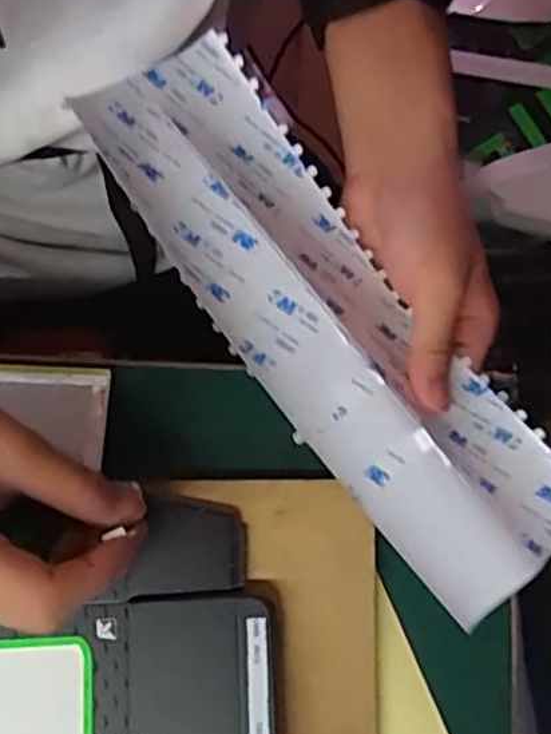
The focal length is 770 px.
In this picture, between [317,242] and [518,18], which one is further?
[518,18]

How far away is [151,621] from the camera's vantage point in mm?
360

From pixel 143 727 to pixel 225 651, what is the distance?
0.166 feet

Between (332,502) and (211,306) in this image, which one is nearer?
(211,306)

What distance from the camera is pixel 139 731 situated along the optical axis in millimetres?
348

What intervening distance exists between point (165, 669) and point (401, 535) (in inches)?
5.05

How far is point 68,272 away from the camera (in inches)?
21.82

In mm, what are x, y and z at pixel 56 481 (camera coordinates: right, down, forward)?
(-91, 48, 320)

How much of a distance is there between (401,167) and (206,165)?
0.091 metres

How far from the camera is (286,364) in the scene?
1.128 feet

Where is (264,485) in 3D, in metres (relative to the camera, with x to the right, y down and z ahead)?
(-0.005, 0.060, 0.383)

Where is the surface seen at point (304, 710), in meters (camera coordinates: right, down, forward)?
(0.014, 0.166, 0.362)

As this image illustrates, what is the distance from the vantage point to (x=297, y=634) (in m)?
0.372

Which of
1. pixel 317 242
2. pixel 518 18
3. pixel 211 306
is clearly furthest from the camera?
pixel 518 18

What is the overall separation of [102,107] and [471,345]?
20.2 centimetres

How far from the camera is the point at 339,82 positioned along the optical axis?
40.7 cm

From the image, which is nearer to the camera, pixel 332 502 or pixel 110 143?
pixel 110 143

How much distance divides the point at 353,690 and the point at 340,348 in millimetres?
166

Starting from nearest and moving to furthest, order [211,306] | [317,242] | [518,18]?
[211,306] → [317,242] → [518,18]

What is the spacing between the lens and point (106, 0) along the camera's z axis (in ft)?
1.141

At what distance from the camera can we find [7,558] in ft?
0.945

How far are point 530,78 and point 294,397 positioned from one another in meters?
0.830

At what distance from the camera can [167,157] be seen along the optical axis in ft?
1.154
